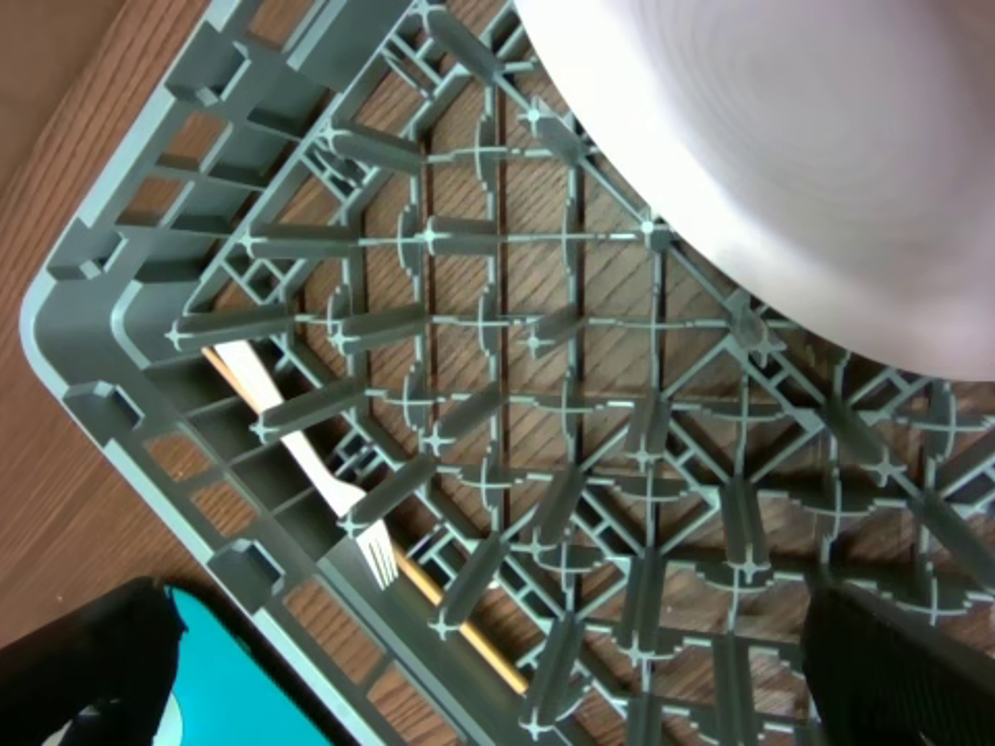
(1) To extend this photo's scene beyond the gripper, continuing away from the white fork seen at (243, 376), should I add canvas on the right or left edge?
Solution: Right
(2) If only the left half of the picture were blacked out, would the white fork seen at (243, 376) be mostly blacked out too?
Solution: Yes
